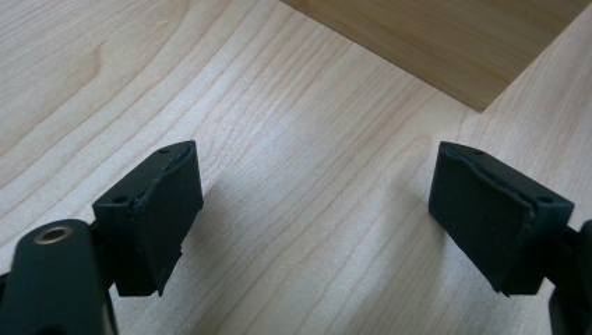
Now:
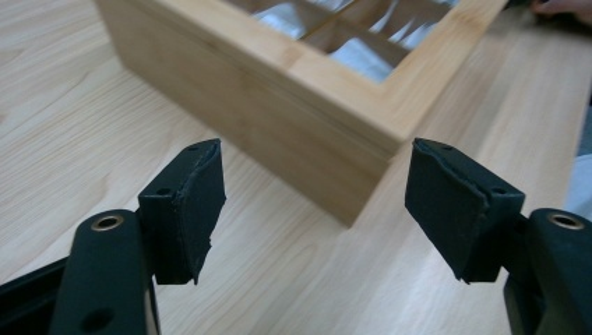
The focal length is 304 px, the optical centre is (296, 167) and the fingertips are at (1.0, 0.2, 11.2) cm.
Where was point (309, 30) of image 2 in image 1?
out of view
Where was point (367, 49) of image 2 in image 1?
out of view
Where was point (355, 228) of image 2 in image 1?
[490, 111]
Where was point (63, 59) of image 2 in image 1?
out of view
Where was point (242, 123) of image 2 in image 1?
out of view
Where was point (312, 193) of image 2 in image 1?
[413, 68]
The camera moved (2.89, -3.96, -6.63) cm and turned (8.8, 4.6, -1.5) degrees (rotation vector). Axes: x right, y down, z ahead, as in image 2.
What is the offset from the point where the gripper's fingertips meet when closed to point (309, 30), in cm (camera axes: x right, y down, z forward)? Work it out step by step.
Match in image 1: out of view, so can't triangulate
Depth by eye ≈ 20.2 cm
Right of the camera = (x - centre x) * depth / focal length = (309 - 296) * 20.2 / 304 = 0.9 cm
Down from the camera = (y - centre y) * depth / focal length = (30 - 167) * 20.2 / 304 = -9.1 cm
From the fingertips = (right, down, depth) - fingertips = (0.9, -9.1, 20.2) - (1.0, 0.2, 11.2) = (-0.1, -9.3, 9.0) cm
Is that point where the fingertips would close? no
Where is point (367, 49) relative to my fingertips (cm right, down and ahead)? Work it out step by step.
Match in image 1: out of view, so can't triangulate
Depth by eye ≈ 18.8 cm
Right of the camera = (x - centre x) * depth / focal length = (367 - 296) * 18.8 / 304 = 4.4 cm
Down from the camera = (y - centre y) * depth / focal length = (49 - 167) * 18.8 / 304 = -7.3 cm
From the fingertips = (right, down, depth) - fingertips = (4.4, -7.3, 18.8) - (1.0, 0.2, 11.2) = (3.4, -7.5, 7.6) cm
Is that point where the fingertips would close? no
